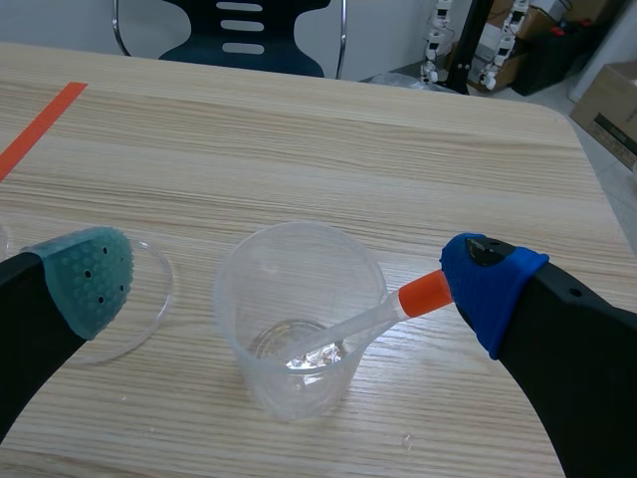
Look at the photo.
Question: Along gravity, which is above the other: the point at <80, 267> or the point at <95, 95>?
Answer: The point at <80, 267>

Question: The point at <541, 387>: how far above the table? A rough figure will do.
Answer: 163 millimetres

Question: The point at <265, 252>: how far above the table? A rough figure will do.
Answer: 84 millimetres

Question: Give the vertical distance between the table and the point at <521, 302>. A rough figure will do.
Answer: 169 millimetres

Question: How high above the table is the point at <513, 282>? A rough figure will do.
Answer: 171 millimetres

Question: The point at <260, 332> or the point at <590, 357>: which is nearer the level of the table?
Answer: The point at <260, 332>

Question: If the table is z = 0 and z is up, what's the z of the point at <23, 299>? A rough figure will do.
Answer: 170 millimetres

